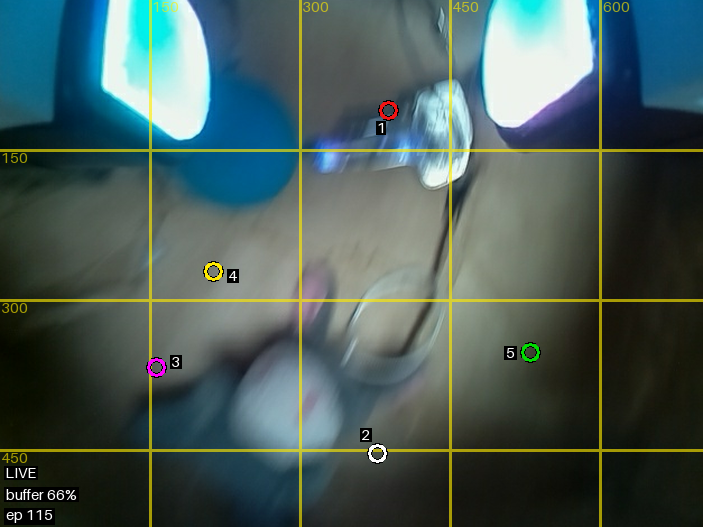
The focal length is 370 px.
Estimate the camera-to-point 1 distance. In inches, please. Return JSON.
{"estimate_in": 5.4}
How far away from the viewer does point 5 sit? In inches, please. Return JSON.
{"estimate_in": 5.5}
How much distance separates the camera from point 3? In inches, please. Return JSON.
{"estimate_in": 5.1}
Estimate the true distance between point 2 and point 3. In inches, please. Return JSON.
{"estimate_in": 3.3}
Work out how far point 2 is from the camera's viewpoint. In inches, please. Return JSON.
{"estimate_in": 5.1}
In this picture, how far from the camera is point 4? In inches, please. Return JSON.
{"estimate_in": 5.2}
